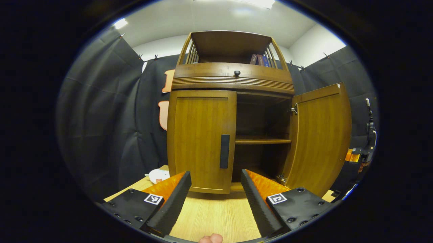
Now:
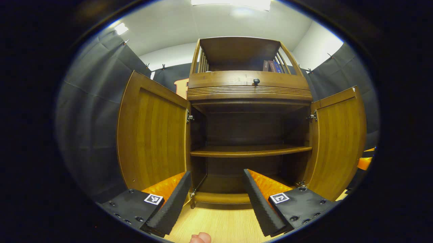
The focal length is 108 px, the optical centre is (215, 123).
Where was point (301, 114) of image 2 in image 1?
[284, 107]
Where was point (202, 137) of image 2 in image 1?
hidden
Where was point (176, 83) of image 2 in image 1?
[166, 72]
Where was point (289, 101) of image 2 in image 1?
[269, 93]
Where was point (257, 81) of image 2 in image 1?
[238, 72]
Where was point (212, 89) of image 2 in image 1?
[196, 79]
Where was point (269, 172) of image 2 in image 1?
[251, 163]
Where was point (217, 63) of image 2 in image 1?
[207, 55]
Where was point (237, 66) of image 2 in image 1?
[227, 59]
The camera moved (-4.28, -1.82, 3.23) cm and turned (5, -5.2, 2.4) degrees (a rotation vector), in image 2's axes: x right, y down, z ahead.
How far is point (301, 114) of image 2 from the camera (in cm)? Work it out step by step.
Same point in image 1: (284, 107)
Lens distortion: too large to triangulate
Depth ≈ 43.0 cm
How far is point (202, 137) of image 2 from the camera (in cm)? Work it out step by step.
Same point in image 1: hidden, so can't triangulate
Depth ≈ 65.1 cm
